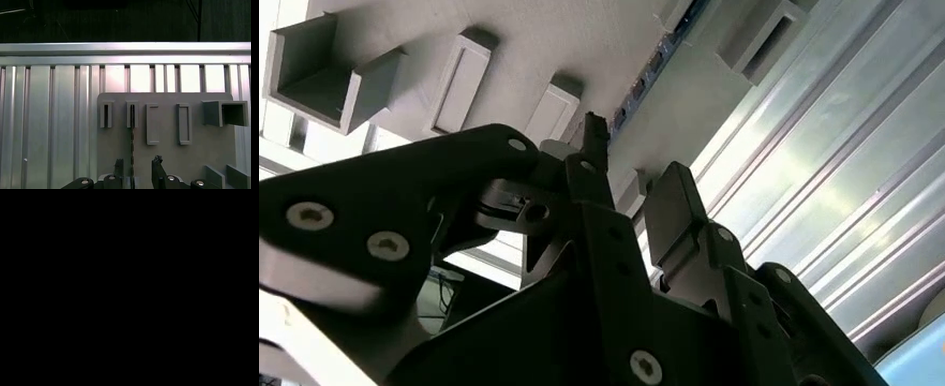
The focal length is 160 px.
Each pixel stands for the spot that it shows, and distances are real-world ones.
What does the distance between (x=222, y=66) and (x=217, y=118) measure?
0.096m

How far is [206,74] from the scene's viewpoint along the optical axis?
9.70 inches

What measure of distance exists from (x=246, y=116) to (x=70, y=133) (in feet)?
0.806

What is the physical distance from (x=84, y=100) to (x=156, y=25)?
39.57 inches

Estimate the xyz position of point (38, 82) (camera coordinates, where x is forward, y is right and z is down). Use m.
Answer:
(0.242, -0.136, -0.021)

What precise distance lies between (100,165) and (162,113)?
0.392ft

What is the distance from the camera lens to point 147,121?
224mm

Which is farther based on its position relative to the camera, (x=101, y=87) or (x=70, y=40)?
(x=70, y=40)

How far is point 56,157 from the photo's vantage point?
23.6cm

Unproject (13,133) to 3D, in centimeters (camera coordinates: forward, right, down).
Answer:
(23.6, -17.1, 5.6)

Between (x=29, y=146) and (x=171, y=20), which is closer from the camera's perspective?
(x=29, y=146)

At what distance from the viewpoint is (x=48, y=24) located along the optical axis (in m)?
1.055

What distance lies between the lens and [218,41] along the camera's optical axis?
1070 mm

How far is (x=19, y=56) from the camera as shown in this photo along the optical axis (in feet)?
0.800

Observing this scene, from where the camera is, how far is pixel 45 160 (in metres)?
0.235

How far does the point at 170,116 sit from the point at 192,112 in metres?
0.035

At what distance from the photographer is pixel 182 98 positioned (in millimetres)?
236

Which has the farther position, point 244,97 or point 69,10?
point 69,10

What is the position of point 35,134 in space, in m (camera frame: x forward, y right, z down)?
(0.237, -0.138, 0.059)

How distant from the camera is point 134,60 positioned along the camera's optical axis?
9.68 inches

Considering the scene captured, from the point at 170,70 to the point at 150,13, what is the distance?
38.99 inches
